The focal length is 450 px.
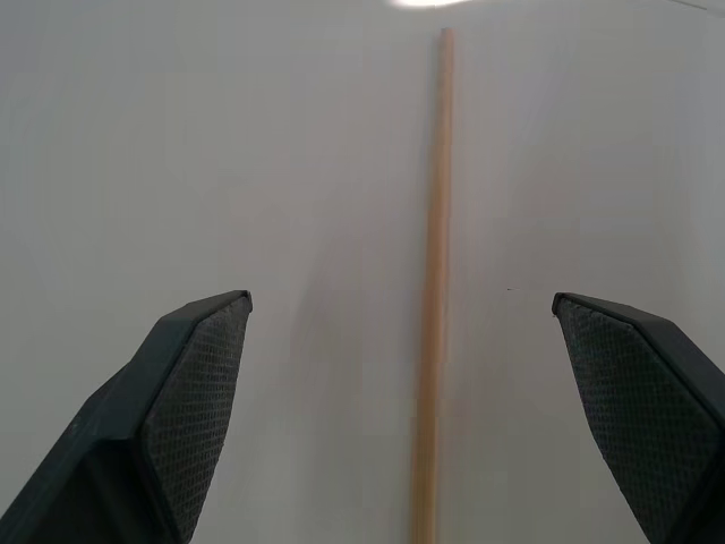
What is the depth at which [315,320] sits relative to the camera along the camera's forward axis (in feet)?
0.43

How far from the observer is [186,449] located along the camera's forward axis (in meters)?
0.07

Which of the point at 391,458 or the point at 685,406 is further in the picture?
the point at 391,458

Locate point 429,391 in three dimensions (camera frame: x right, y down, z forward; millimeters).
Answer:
(19, 33, 123)

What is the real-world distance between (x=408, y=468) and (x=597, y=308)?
62 millimetres

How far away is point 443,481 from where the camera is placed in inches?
4.40

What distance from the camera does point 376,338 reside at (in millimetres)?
129

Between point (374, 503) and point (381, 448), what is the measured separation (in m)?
0.01

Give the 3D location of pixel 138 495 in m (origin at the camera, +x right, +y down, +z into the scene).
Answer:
(-0.030, 0.030, 0.059)

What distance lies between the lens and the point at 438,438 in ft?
0.38

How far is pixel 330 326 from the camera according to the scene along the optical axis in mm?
131

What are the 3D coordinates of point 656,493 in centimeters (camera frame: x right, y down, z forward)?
(4.4, 3.3, 6.7)

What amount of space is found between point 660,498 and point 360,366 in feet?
0.25

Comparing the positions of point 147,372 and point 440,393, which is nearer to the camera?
point 147,372

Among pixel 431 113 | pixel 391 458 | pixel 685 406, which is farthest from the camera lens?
pixel 431 113

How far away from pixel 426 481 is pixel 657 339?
0.224 ft

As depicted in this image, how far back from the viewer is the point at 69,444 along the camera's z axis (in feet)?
0.19

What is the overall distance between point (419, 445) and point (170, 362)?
75 millimetres

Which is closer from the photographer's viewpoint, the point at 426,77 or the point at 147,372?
the point at 147,372

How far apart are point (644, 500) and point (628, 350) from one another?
23 millimetres

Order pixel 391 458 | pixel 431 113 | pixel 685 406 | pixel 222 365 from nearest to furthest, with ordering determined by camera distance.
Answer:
pixel 685 406 < pixel 222 365 < pixel 391 458 < pixel 431 113

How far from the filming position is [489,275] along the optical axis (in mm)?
132

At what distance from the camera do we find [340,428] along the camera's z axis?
118 mm
